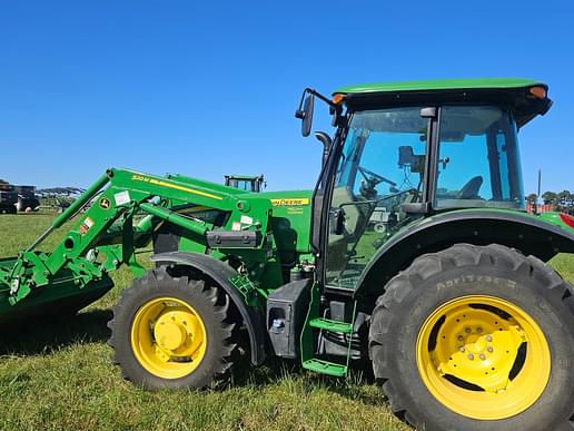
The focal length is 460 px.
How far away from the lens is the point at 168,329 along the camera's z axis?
12.6 ft

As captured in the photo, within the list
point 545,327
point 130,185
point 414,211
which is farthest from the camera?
point 130,185

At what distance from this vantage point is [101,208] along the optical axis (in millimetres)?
4507

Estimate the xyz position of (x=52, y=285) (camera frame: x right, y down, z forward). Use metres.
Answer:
(-2.54, 0.76, 5.02)

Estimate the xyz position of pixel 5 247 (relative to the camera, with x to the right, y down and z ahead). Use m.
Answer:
(-7.41, 0.85, 12.16)

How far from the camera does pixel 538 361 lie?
2.95 metres

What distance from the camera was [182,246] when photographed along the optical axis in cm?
488

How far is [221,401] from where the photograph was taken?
11.5 feet

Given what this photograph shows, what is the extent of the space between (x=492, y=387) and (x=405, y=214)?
4.42 feet

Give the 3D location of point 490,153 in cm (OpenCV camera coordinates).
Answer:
(157, -48, 362)

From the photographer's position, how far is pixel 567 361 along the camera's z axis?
111 inches

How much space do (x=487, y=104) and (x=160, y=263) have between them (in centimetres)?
294

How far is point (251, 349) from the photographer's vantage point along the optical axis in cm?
363

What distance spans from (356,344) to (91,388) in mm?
2152

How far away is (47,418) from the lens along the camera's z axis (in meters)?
3.22

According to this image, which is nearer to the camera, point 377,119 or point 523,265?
point 523,265

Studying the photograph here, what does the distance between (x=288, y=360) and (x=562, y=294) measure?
8.06ft

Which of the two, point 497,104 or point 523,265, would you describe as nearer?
point 523,265

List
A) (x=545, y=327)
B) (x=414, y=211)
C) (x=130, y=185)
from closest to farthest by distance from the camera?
(x=545, y=327), (x=414, y=211), (x=130, y=185)

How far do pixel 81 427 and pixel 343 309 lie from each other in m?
2.08

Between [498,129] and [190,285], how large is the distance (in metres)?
2.73

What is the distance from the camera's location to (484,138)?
360cm
